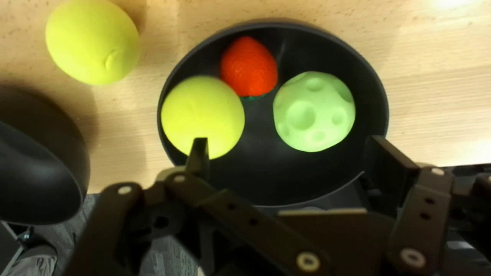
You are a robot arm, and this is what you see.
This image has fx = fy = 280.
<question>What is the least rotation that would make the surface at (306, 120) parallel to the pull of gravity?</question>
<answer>57 degrees</answer>
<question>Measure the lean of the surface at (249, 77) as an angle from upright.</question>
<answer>70 degrees</answer>
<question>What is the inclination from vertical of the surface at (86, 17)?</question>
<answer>36 degrees</answer>
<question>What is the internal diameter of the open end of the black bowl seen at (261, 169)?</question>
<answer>163 mm</answer>
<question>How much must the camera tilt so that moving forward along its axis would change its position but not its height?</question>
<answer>49 degrees</answer>
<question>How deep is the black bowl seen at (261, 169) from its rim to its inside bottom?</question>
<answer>62 mm</answer>
